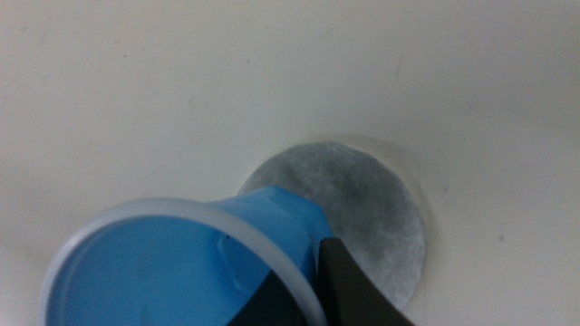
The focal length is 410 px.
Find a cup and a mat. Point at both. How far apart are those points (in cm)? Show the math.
Cup: pixel (173, 263), depth ≈ 15.2 cm
Mat: pixel (362, 204), depth ≈ 17.4 cm
Difference across the image ≈ 7.7 cm
Depth difference = 17.4 − 15.2 = 2.2 cm
Total distance = √(difference across the image² + depth difference²) = √(7.7² + 2.2²) = 8.0 cm
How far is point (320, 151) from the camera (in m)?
0.181
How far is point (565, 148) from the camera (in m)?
0.168
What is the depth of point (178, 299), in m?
0.149
